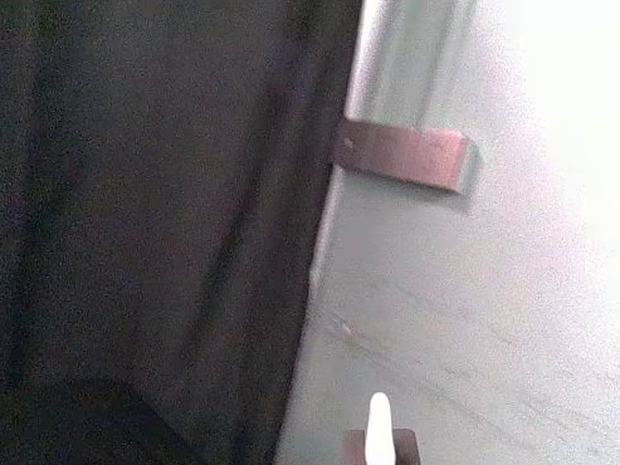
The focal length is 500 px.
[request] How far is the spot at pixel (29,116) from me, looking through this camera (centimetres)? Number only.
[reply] 73.5
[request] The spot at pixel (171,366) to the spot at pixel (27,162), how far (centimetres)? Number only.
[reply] 43.5
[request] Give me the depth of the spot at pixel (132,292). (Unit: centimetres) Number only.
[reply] 89.0
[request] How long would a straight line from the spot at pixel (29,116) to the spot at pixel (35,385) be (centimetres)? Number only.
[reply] 43.6
